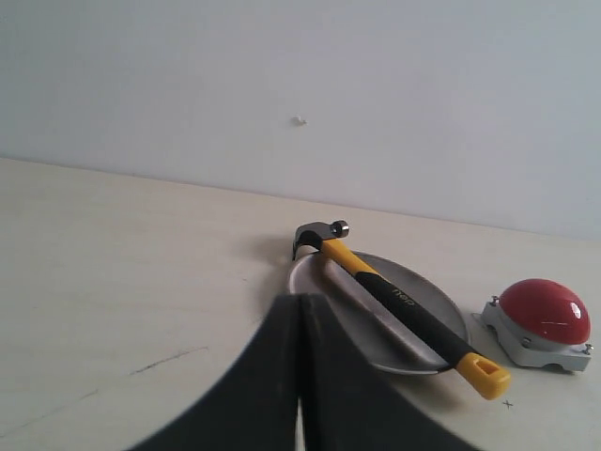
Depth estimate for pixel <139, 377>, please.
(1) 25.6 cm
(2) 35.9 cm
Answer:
2
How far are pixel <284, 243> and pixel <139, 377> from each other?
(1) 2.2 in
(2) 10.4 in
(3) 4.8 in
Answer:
2
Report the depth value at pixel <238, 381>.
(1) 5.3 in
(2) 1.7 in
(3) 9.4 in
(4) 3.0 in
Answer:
4
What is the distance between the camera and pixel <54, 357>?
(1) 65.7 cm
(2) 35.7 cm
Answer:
2
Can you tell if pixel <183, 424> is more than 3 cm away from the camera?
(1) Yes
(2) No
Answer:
1
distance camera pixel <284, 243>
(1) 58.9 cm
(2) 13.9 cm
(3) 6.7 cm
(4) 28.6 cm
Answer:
1
